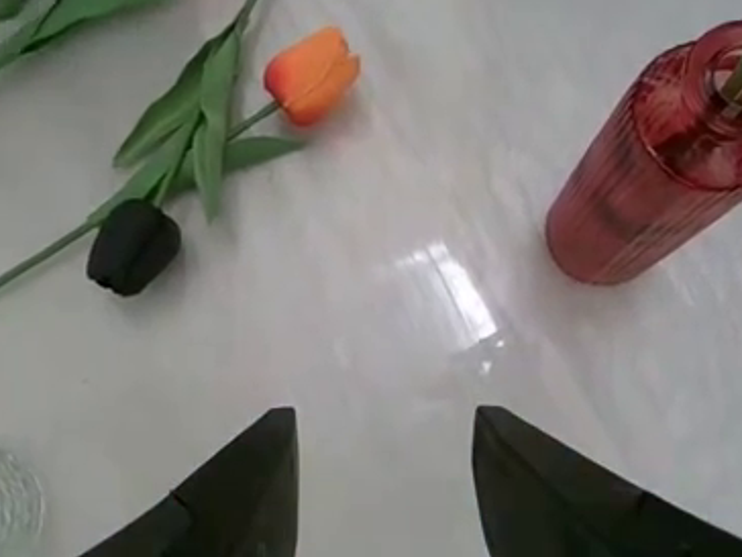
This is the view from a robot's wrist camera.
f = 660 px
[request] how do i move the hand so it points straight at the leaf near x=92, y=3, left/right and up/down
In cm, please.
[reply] left by 13.2 and up by 9.3
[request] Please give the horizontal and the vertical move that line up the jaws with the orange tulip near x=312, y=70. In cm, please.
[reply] left by 1.7 and up by 5.9
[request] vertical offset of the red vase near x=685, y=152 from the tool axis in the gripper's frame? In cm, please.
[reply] up by 3.5
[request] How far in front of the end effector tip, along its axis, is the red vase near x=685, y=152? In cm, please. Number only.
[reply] 11.2
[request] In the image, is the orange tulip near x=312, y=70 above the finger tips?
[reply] yes
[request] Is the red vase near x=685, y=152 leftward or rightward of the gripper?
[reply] right
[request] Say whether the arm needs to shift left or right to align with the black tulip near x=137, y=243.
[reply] left
